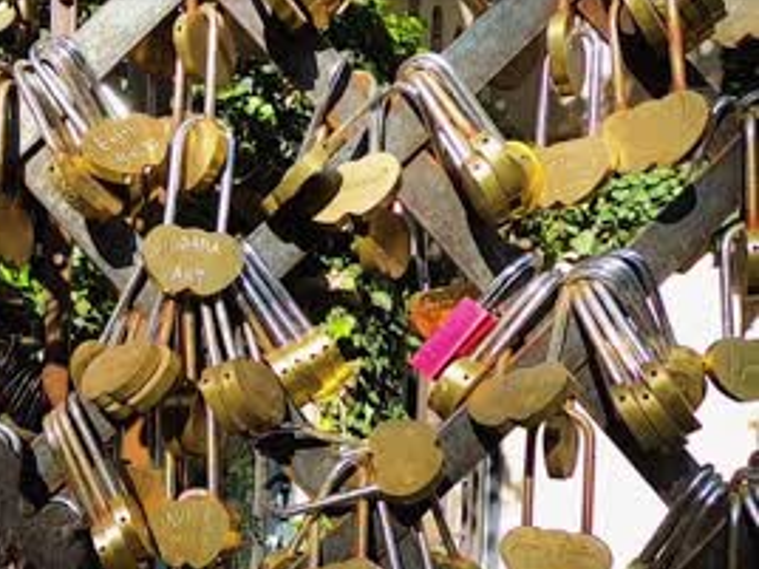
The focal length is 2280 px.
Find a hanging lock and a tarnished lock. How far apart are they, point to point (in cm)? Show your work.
Hanging lock: at (587, 148), depth ≈ 111.9 cm
Tarnished lock: at (556, 544), depth ≈ 110.6 cm
Offset in the image plane ≈ 19.4 cm
Depth offset = 111.9 − 110.6 = 1.3 cm
Total distance = √(offset in the image plane² + depth offset²) = √(19.4² + 1.3²) = 19.4 cm
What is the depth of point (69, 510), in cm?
120.4
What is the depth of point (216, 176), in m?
1.192
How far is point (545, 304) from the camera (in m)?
1.135
